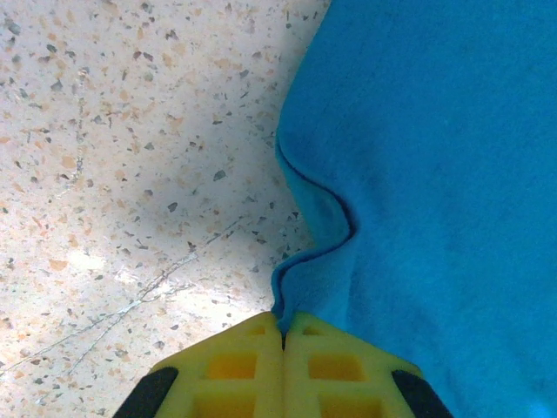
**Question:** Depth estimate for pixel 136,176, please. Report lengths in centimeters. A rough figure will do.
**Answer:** Approximately 11 centimeters.

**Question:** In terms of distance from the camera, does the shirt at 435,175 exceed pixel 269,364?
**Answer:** Yes.

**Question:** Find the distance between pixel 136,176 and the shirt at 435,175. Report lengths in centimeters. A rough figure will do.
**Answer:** Around 10 centimeters, point to point.

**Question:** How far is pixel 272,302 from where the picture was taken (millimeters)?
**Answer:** Approximately 127 millimeters.

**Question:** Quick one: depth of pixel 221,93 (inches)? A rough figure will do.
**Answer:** It's about 4 inches away.

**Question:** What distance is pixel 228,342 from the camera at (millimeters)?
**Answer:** I'd estimate 73 millimeters.

